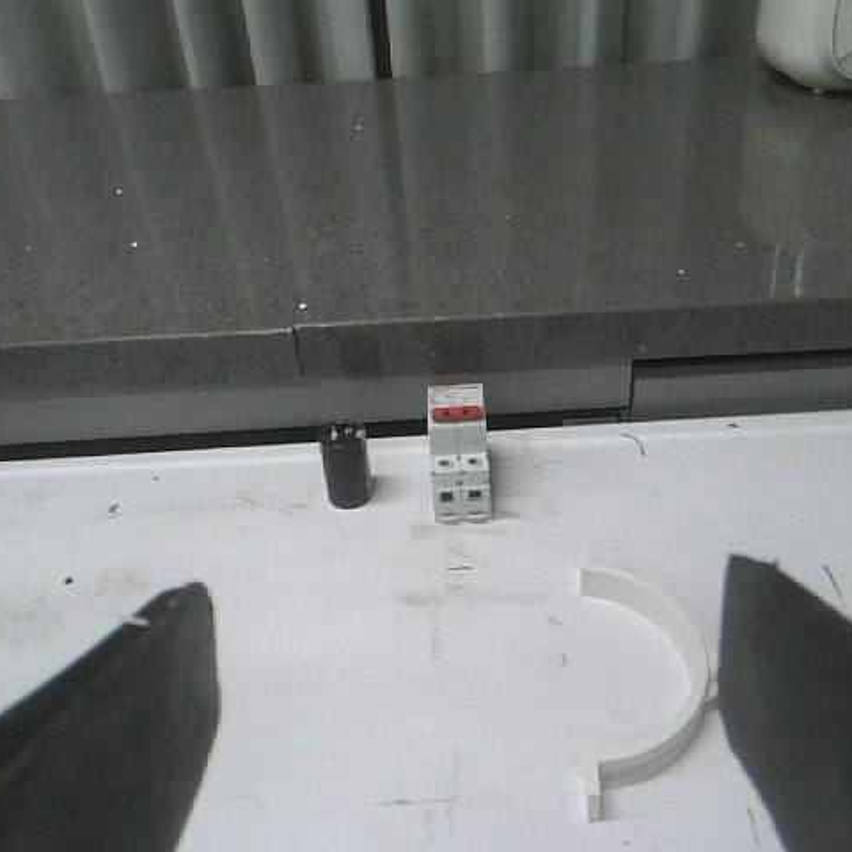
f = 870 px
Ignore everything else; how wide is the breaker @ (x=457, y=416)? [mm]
Just about 34 millimetres.

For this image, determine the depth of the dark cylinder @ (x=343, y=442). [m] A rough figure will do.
It's roughly 0.54 metres from the lens.

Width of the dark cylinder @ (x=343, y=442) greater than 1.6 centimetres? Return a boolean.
True

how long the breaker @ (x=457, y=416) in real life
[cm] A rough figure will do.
8 centimetres, roughly.

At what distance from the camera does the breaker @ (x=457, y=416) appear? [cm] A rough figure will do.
That's 52 centimetres.

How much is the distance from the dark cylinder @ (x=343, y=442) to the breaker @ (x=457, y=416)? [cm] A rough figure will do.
They're about 7 centimetres apart.

